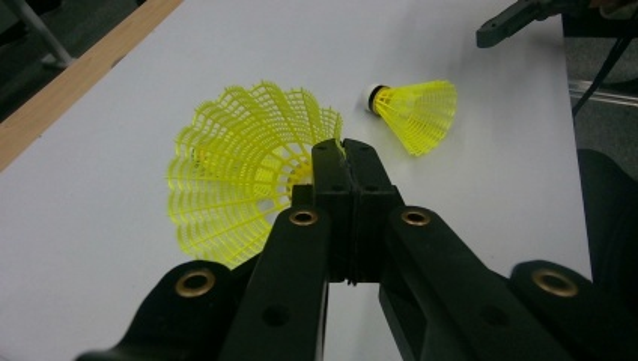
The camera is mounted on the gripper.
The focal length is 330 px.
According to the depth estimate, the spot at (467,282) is 5.8 cm from the camera.
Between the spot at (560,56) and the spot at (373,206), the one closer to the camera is the spot at (373,206).
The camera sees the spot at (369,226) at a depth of 8.6 cm.
